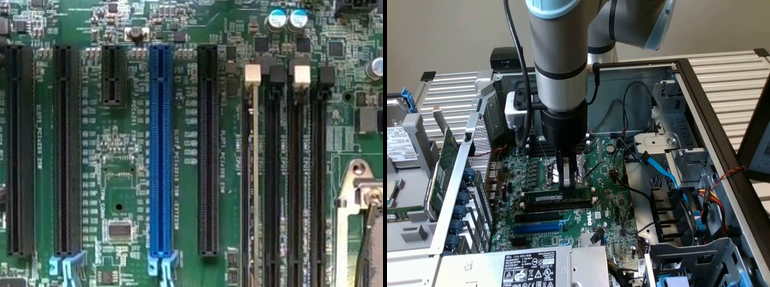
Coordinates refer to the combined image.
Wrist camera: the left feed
The range from the camera to pixel [116, 163] is 19.6 cm.
The camera sees pixel [261, 14] at a depth of 19.5 cm.
The depth at pixel [71, 91] is 19.1 cm.
The range from the camera to pixel [16, 182] is 19.0 cm.
Measured from the camera, pixel [304, 58] is 18.7 cm away.
The z-distance from the camera to pixel [377, 125] is 18.8 cm.
The distance from the camera to pixel [258, 118] comes out to 19.1 cm.
The distance of pixel [16, 182] from pixel [71, 91] is about 4.6 cm.
